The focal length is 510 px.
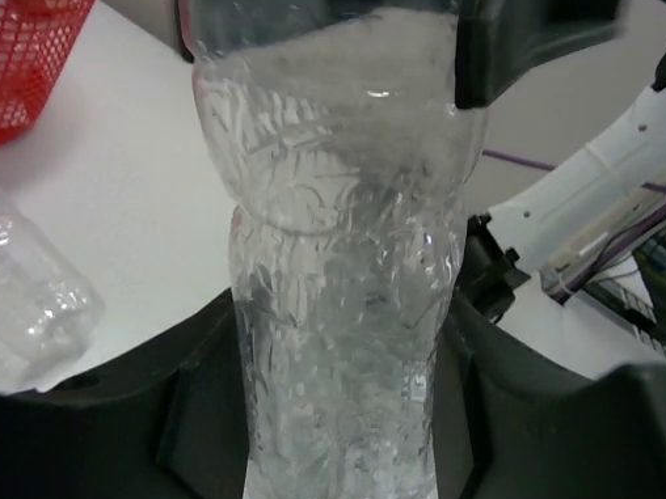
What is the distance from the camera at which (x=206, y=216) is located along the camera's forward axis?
0.545 m

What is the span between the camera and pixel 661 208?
2.234 feet

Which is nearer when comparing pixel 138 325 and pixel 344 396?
pixel 344 396

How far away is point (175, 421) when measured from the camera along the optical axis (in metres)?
0.074

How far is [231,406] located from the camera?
0.103m

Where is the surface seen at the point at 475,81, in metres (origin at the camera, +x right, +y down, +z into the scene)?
(0.024, -0.029, 0.085)

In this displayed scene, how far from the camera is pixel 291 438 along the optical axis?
0.121 meters

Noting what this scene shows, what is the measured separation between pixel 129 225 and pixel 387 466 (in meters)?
0.416

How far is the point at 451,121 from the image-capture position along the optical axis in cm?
9.1

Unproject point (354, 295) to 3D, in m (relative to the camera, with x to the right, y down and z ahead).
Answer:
(0.005, 0.009, 0.105)

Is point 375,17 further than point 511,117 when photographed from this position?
No

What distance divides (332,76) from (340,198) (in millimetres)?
23

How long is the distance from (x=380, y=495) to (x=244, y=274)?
0.222 ft

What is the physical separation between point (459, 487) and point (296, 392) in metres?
0.047

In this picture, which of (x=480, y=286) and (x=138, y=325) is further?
(x=480, y=286)

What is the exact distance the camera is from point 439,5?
81 millimetres

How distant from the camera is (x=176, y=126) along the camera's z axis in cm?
61.9

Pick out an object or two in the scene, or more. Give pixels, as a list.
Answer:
- upright clear bottle [333,278]
